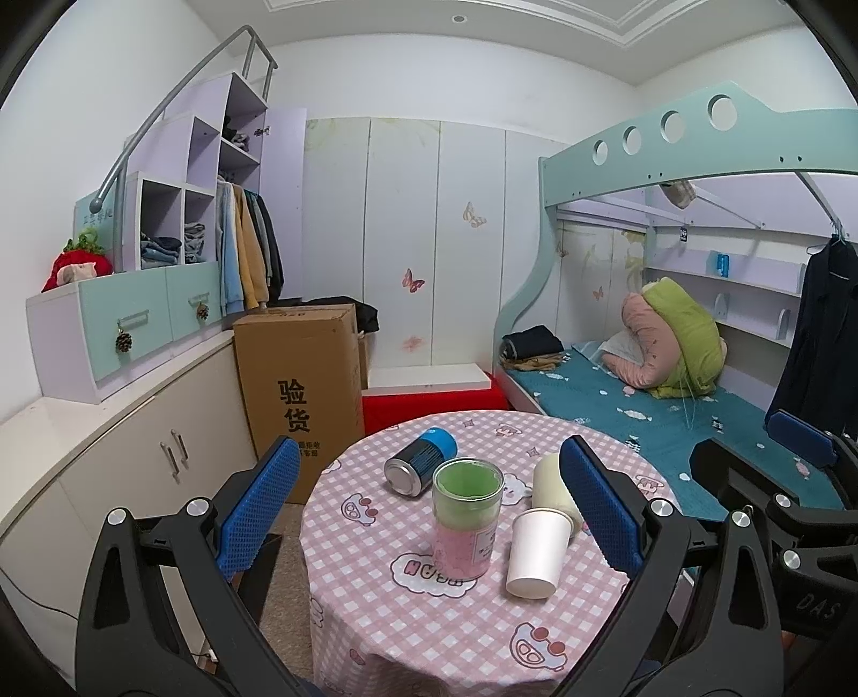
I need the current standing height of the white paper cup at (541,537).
About 2.6 inches
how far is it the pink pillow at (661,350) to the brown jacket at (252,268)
About 73.8 inches
